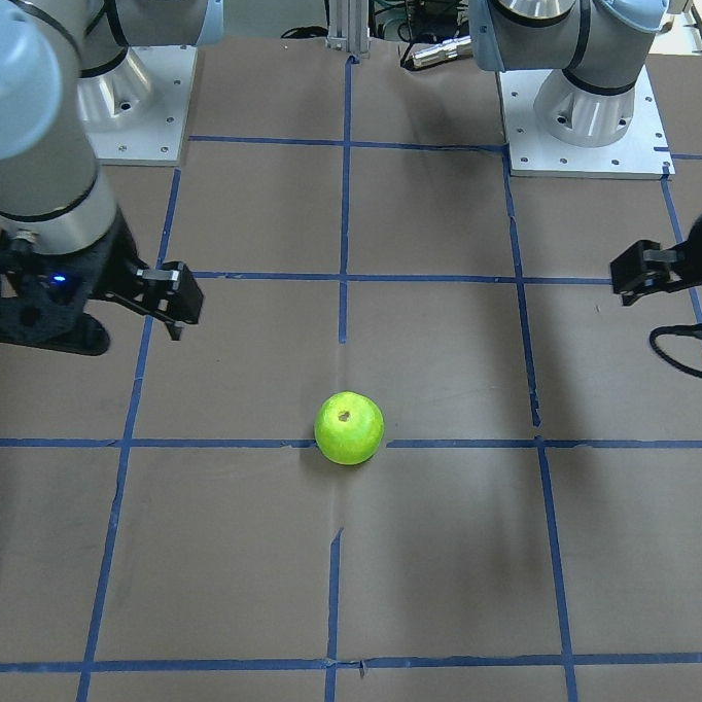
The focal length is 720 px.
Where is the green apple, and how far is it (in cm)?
(349, 427), 79.1 cm
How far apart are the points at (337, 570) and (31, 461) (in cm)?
37.6
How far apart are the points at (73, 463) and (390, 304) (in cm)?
42.9
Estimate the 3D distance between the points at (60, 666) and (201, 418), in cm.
29.1
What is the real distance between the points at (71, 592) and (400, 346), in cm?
46.4
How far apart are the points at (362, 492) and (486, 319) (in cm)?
28.3
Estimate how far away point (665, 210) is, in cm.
105.3
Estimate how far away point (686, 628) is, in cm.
76.6
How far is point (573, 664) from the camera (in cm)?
74.4
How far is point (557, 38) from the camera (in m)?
0.934
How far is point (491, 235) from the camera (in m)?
1.021
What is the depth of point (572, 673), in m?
0.739
